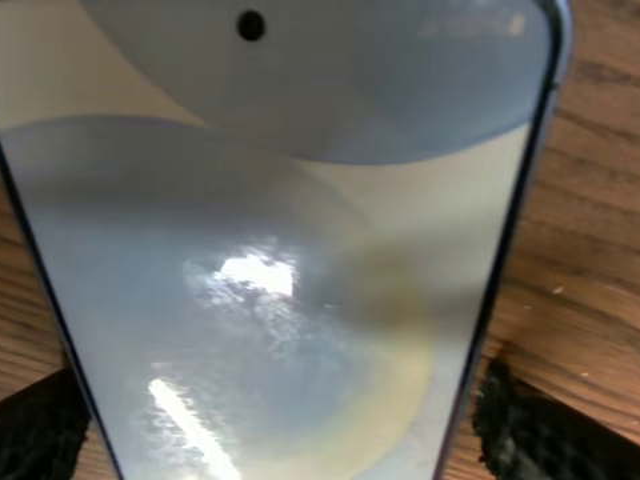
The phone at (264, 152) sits 5.5 cm from the gripper's fingertips.
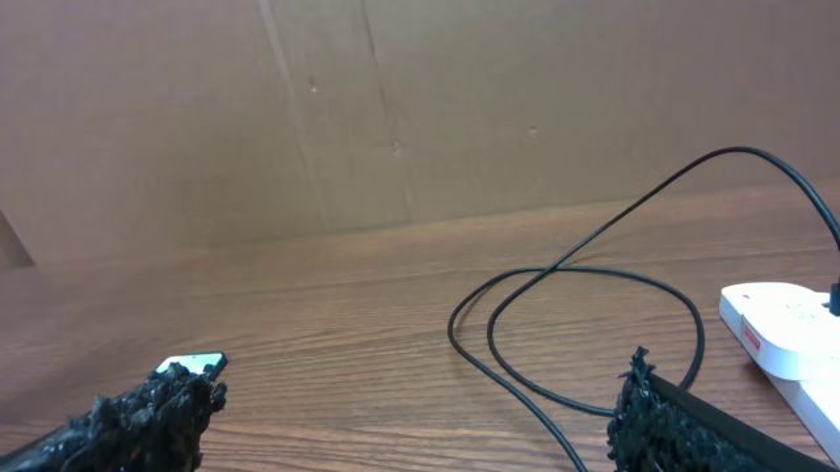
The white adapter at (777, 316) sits 29.0 cm from the gripper's fingertips.
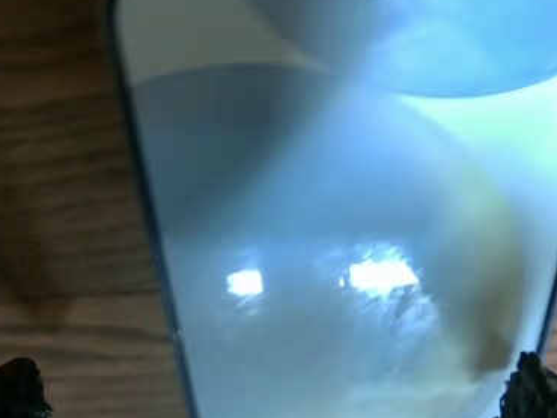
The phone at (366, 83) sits 5.9 cm from the gripper's fingertips.
